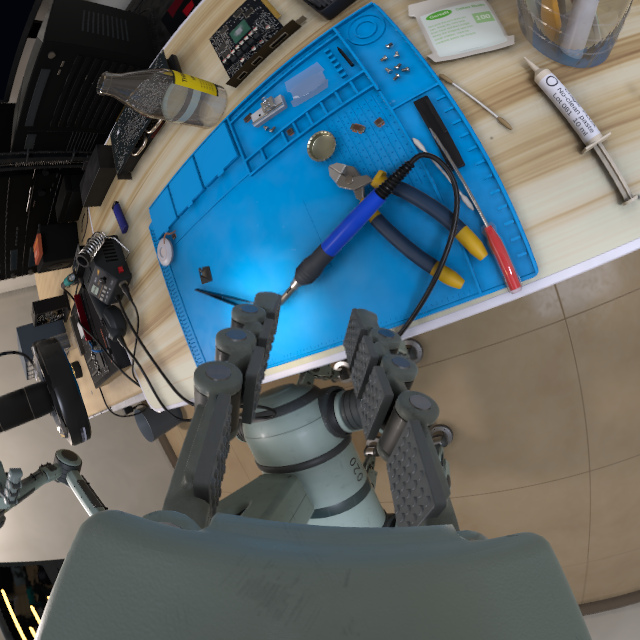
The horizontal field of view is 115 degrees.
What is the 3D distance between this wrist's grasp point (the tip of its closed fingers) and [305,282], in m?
0.153

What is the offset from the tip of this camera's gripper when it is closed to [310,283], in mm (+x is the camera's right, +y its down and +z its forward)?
(-6, -43, 151)

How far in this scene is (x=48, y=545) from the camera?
3.971 ft

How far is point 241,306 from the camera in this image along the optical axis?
13.5cm

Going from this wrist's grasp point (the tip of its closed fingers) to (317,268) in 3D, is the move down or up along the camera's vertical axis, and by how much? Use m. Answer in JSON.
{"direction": "up", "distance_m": 0.055}

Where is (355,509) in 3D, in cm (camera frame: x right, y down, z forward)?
(7.9, 42.0, 61.8)

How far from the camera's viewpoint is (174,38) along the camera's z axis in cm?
34.6

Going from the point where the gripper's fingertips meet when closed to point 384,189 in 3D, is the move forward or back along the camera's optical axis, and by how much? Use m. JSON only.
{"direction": "forward", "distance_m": 0.077}

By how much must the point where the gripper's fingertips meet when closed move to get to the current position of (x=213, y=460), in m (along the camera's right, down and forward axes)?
(-0.021, 0.023, -0.086)

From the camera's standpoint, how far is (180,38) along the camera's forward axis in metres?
0.339

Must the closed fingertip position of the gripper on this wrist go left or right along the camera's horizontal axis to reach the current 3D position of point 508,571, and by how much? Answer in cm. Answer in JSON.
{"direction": "right", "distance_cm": 3.3}

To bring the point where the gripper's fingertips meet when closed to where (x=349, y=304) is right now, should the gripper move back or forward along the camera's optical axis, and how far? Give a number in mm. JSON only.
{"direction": "forward", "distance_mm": 148}

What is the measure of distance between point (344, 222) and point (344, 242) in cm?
1.8

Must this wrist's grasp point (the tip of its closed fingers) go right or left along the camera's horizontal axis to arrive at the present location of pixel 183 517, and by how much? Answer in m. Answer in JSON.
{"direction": "left", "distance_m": 0.022}

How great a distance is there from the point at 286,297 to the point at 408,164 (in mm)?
176

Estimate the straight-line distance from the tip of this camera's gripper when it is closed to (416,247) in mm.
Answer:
139

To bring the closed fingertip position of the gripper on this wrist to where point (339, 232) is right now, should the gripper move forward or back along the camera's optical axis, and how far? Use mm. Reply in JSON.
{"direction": "forward", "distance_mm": 109}

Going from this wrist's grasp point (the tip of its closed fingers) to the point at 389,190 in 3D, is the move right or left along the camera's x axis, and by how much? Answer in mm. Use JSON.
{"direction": "right", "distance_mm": 56}

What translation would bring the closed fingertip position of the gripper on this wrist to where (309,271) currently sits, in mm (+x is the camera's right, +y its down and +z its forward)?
(-7, -52, 137)
